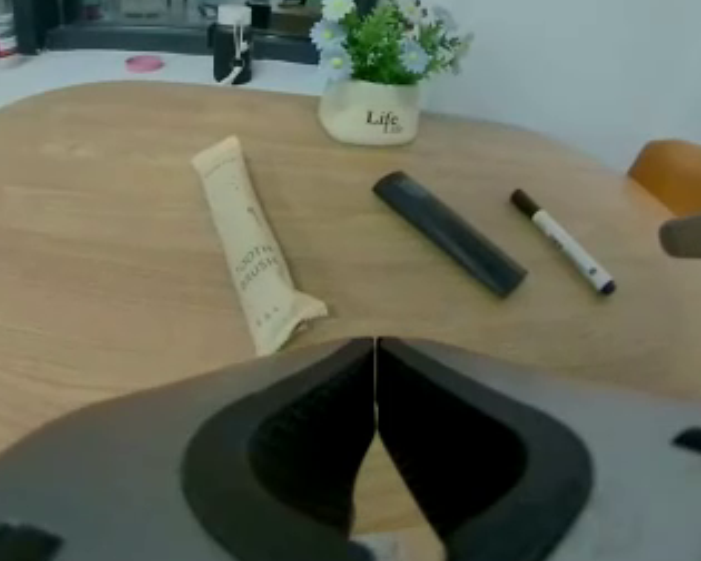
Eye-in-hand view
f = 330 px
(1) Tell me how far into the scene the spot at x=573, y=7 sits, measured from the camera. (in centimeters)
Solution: 44.6 cm
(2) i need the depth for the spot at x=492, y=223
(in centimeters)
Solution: 31.2 cm
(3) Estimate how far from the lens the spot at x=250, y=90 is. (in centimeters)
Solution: 43.2 cm
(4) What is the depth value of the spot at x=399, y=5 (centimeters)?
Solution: 25.7 cm
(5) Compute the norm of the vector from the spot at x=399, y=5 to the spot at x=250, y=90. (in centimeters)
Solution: 26.9 cm
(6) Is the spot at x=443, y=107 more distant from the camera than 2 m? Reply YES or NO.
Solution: NO
